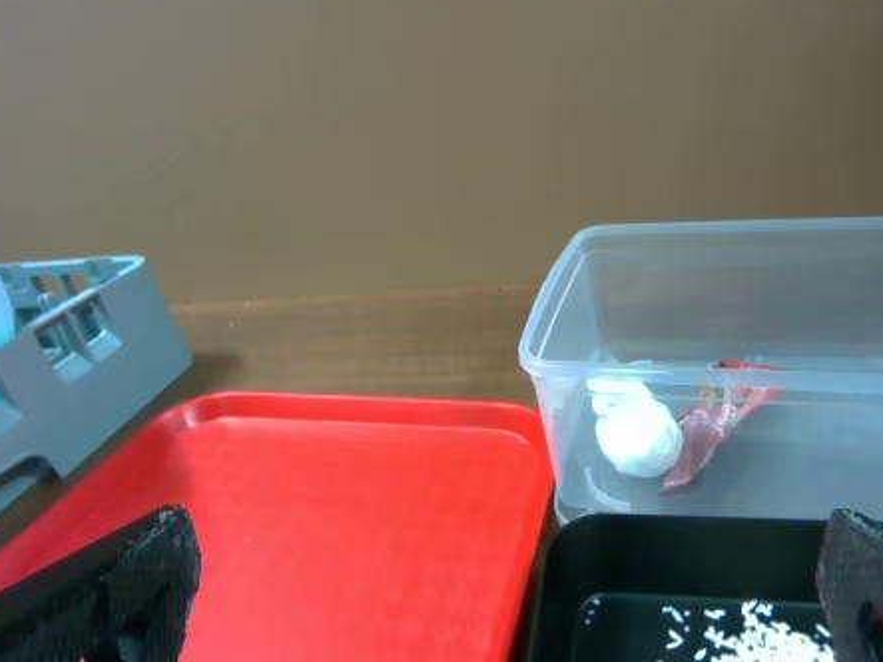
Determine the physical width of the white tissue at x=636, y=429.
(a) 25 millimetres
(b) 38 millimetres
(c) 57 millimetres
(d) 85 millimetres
(b) 38 millimetres

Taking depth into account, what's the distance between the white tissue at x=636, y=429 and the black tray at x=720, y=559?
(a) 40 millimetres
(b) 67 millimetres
(b) 67 millimetres

